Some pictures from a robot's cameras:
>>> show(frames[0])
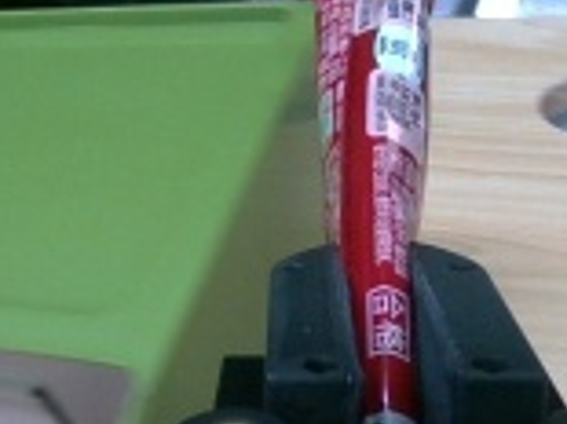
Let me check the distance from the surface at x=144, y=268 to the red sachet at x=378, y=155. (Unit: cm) 4.8
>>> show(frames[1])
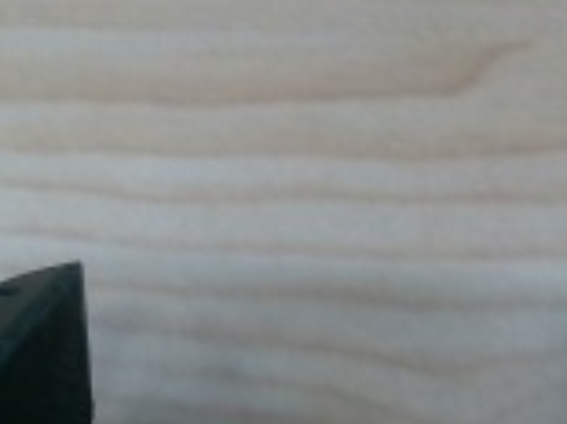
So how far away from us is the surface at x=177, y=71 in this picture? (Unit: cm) 15.2
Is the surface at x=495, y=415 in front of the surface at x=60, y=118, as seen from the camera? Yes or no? yes
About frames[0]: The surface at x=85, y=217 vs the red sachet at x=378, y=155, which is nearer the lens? red sachet at x=378, y=155
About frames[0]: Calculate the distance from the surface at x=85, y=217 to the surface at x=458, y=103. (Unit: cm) 26.8
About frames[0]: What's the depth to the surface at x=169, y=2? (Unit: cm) 159.8
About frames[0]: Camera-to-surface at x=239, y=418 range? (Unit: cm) 7.3
